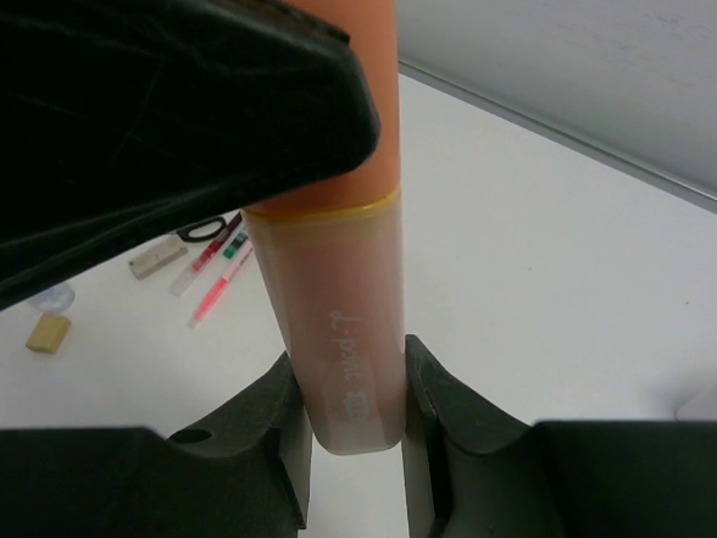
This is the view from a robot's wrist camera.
How far are the surface at (648, 114) and the surface at (1, 412) from each other?
a) 71.0cm b) 162.2cm c) 107.3cm
a
Could you tell me how far apart the surface at (602, 220) and the surface at (571, 340) really are?
a) 15.5cm b) 33.4cm c) 72.3cm
a
How far does the camera sit from the surface at (710, 73)?
a) 77.9cm b) 202.6cm c) 48.4cm d) 125.7cm
c
Determine the distance from the surface at (710, 73) to the surface at (410, 430).
a) 174.5cm b) 56.5cm c) 99.3cm d) 306.6cm
b
What distance is the surface at (1, 412) from the camera at?
a) 22.6cm b) 39.0cm
b
